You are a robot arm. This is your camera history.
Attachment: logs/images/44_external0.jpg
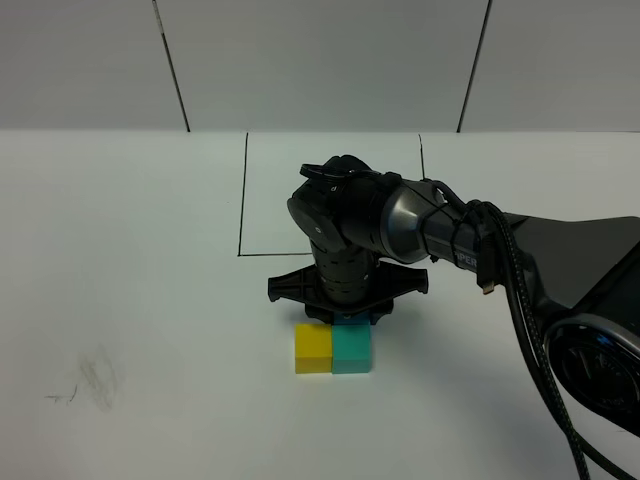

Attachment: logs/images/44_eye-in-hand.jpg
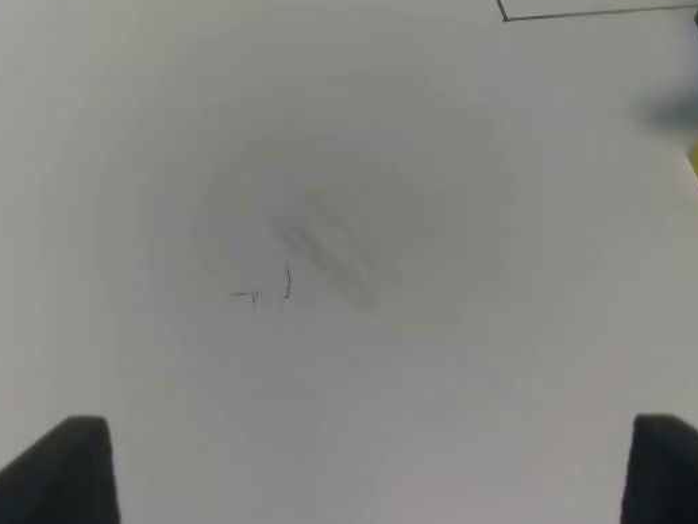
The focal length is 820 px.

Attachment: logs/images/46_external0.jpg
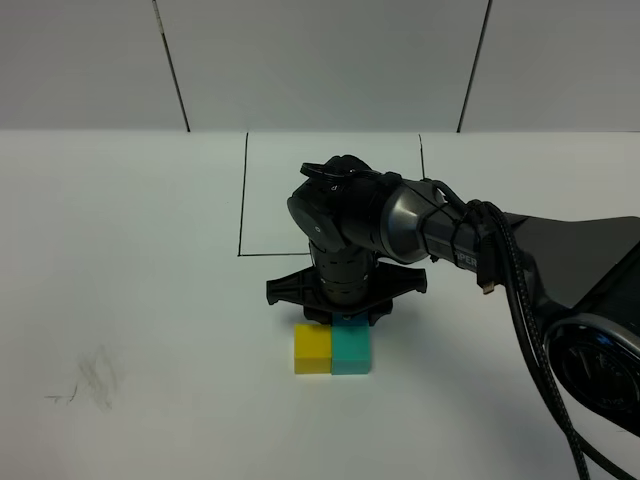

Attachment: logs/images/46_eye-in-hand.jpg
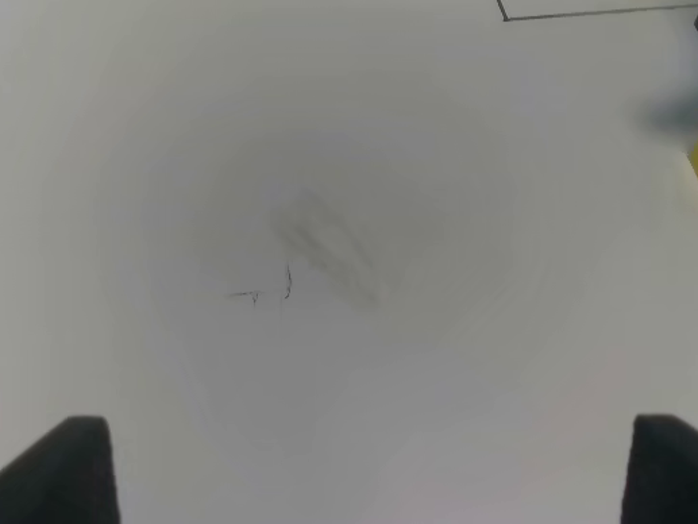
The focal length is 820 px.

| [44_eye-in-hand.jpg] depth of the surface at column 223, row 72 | 19 in |
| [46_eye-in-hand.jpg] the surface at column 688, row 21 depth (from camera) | 21 in |
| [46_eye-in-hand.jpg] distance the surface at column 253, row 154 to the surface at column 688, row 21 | 12 in |
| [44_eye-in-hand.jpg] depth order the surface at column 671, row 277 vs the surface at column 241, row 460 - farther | The surface at column 671, row 277 |
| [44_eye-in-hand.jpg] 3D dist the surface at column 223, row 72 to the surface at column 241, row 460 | 9 in |
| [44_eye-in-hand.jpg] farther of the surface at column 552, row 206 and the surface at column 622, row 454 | The surface at column 552, row 206 |
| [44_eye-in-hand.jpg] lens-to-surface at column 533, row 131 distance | 18 in |
